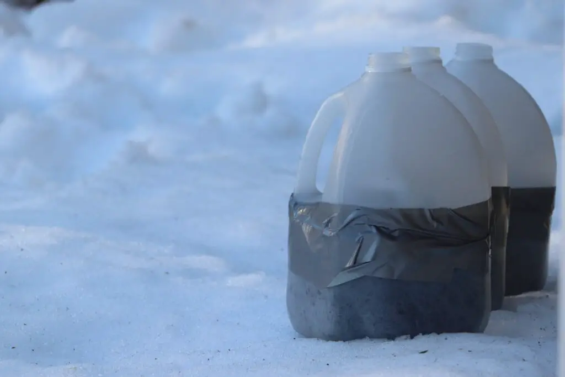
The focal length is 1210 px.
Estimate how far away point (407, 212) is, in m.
1.03
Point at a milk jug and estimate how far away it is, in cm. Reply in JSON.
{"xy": [390, 215], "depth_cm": 102.7}
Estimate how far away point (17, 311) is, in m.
1.24
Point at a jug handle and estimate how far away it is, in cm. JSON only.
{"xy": [318, 142], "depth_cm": 108.1}
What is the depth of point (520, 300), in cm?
123.5
